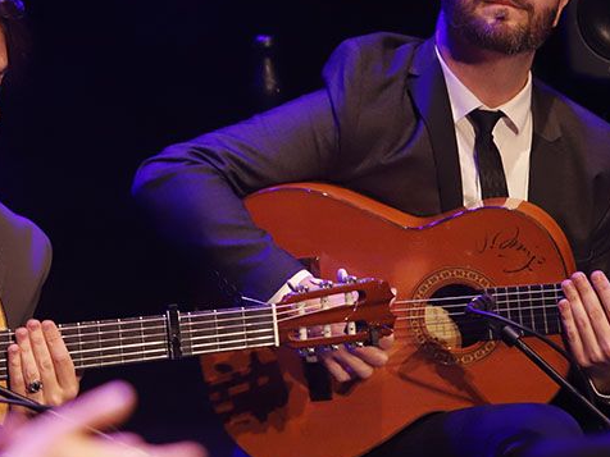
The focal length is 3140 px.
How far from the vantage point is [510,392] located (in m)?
7.23

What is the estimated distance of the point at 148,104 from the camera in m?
11.1

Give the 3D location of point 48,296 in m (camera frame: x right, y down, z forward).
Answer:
(-0.90, 0.24, 10.98)

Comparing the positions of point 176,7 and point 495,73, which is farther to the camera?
point 176,7

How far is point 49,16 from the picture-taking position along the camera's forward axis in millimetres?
10785

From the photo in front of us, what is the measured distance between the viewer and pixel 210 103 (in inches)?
441

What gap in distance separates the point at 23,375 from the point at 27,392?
48mm

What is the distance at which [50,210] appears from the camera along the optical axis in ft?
35.9

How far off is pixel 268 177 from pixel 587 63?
61.2 inches

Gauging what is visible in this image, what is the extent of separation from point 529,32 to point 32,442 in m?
4.81

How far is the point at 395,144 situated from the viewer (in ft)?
25.2

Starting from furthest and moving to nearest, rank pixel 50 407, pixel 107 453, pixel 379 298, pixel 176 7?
pixel 176 7 > pixel 379 298 > pixel 50 407 > pixel 107 453

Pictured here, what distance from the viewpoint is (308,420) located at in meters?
7.03

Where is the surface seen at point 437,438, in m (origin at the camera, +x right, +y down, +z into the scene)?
(0.29, 0.46, 6.92)

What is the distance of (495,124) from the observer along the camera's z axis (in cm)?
783

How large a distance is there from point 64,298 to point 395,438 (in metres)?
4.10

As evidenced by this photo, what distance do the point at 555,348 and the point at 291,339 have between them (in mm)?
786

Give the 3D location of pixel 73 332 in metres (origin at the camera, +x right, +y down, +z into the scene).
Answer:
(-0.49, 0.22, 6.60)

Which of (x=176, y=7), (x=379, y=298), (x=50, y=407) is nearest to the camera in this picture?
(x=50, y=407)

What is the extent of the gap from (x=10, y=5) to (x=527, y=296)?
1338 millimetres

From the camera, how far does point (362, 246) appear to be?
7279 mm

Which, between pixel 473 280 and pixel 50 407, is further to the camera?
pixel 473 280

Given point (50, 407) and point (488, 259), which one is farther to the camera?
point (488, 259)
